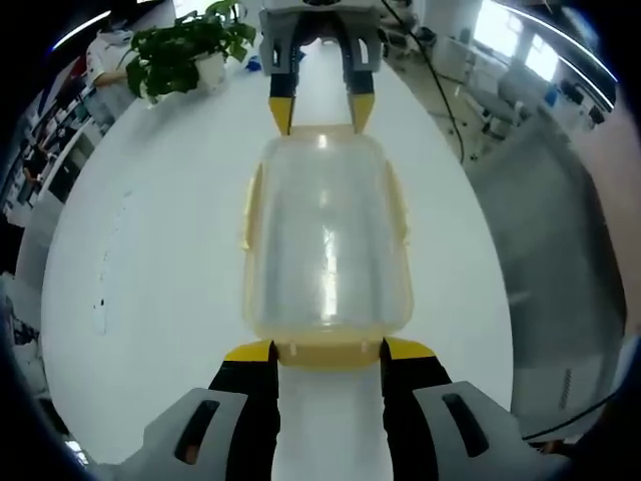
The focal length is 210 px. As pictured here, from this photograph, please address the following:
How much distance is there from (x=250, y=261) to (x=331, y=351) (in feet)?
0.411

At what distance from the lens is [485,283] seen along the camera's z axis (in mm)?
203

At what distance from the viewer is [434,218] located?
239 mm

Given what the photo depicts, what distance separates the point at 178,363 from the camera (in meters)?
0.161

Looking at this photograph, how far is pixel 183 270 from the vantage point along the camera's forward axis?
0.684 ft

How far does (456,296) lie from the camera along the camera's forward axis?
0.650ft

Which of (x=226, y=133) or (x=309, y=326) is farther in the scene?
(x=226, y=133)

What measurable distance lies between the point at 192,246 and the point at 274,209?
11.8cm

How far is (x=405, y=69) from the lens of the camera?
2066 mm

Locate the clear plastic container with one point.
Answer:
[326,241]

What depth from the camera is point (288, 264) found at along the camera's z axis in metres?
0.185

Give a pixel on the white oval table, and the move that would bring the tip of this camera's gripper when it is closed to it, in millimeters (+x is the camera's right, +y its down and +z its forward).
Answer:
(150, 251), offset (-238, -36, 93)

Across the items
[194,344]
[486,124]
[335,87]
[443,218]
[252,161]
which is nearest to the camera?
[194,344]

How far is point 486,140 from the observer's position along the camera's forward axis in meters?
1.403

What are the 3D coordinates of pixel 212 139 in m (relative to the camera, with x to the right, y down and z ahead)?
(-0.202, -0.179, 0.308)

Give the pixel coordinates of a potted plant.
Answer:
(185, 55)

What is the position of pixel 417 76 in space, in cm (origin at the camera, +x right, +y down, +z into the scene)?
(118.2, -214.3, 197.5)

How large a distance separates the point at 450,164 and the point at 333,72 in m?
0.397

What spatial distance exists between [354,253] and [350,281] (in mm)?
26

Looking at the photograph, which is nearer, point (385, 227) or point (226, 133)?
point (385, 227)
